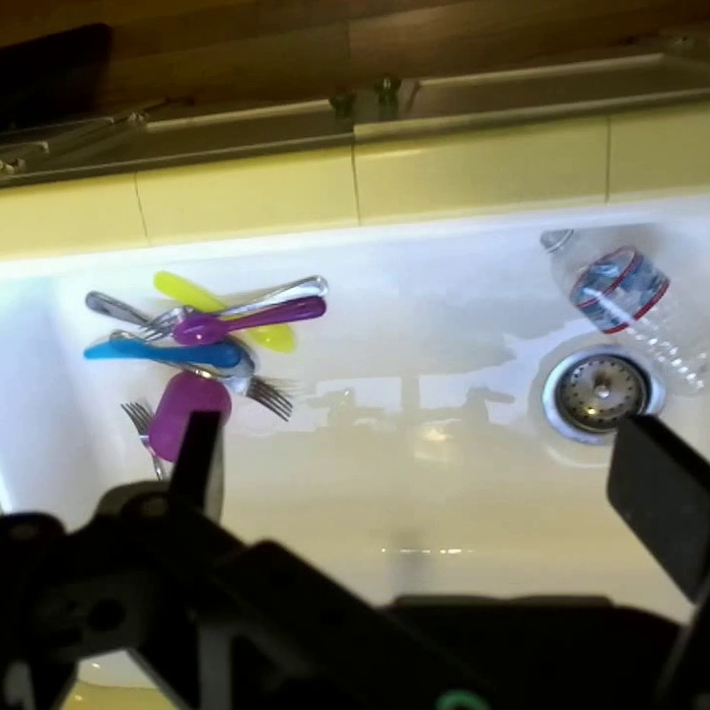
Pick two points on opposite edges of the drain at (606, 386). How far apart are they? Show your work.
Physical span: about 9.8 cm
Edge pixels: (550, 423), (641, 365)
Span in the image = sqrt((641 - 550)^2 + (423 - 365)^2) = 108 px
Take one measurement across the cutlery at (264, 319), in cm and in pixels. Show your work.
Physical span: about 15.9 cm
Edge pixels: (170, 332), (326, 311)
Span in the image = sqrt((326 - 170)^2 + (332 - 311)^2) = 157 px
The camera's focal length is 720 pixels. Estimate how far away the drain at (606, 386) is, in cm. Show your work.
Distance from the camera = focal length * physical span / span in the image = 720 * 9.8 / 108 = 65.3 cm
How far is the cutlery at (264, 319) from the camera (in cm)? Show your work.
Distance from the camera = focal length * physical span / span in the image = 720 * 15.9 / 157 = 72.9 cm
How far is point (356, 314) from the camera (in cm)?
70.6
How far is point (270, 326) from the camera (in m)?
0.729
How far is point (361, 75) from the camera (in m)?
1.299
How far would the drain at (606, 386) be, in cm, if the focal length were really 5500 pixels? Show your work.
Distance from the camera = focal length * physical span / span in the image = 5500 * 9.8 / 108 = 499.1 cm
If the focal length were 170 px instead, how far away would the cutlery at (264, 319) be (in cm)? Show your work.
Distance from the camera = focal length * physical span / span in the image = 170 * 15.9 / 157 = 17.2 cm
